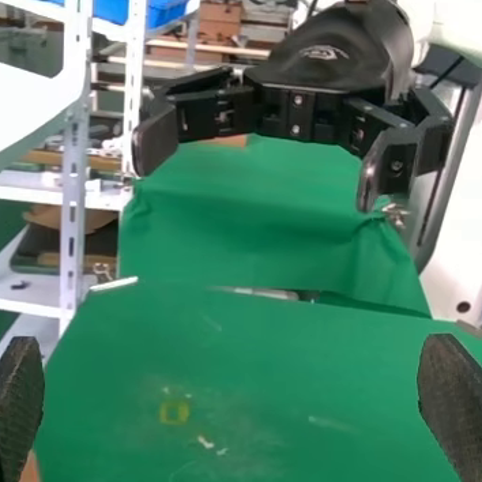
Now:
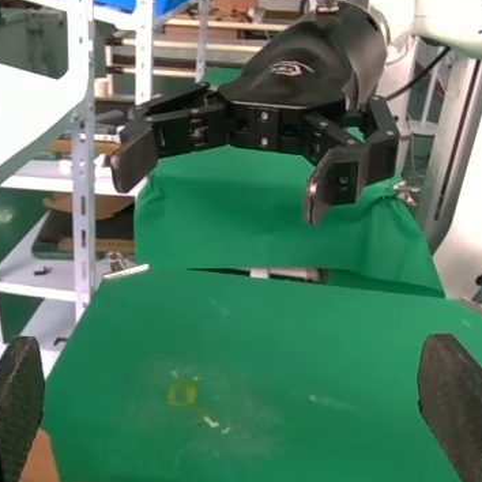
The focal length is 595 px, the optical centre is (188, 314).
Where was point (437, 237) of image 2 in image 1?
[421, 263]
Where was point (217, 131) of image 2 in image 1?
[243, 116]
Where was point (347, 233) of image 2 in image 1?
[335, 255]
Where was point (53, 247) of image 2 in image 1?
[32, 261]
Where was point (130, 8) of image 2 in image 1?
[121, 21]
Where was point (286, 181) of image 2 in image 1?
[274, 200]
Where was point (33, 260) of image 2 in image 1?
[11, 274]
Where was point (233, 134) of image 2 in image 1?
[261, 120]
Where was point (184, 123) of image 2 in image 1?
[209, 104]
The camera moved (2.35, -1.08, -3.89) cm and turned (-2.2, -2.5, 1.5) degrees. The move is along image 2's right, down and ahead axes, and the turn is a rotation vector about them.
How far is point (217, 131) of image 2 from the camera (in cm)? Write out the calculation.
Match in image 1: (243, 116)
Lens distortion: small
With the camera's turn undone = (243, 116) rotated by (2.2, 2.5, -1.5) degrees = (265, 87)
Parallax in x = 265 - 217 = 48 px
Pixels from centre = 265 - 188 = 77 px
Depth = (focal length × move right - pixels from centre × move ahead) / parallax = (595 × 2.35 - 77 × (-3.89)) / 48 = (1398.25 - (-299.53)) / 48 = 1697.78 / 48 = 35.4 cm
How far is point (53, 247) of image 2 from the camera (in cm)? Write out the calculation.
Match in image 1: (32, 261)
Lens distortion: small
With the camera's turn undone = (32, 261) rotated by (2.2, 2.5, -1.5) degrees = (57, 242)
Parallax in y = 242 - 247 = -5 px, too small to triangulate
Depth by eye ≈ 189.8 cm
